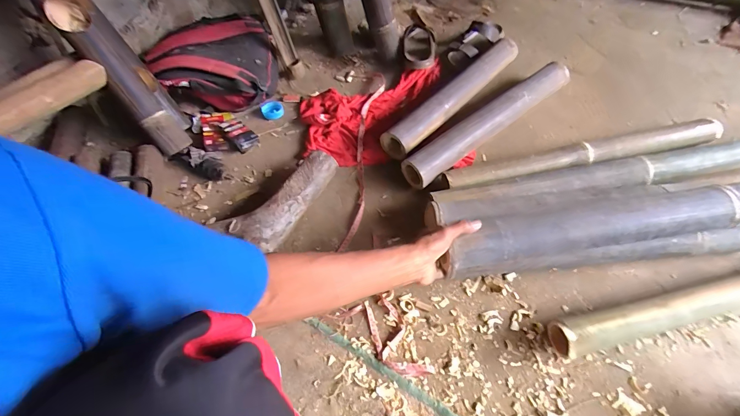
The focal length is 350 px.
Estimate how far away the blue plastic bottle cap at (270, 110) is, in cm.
100.7
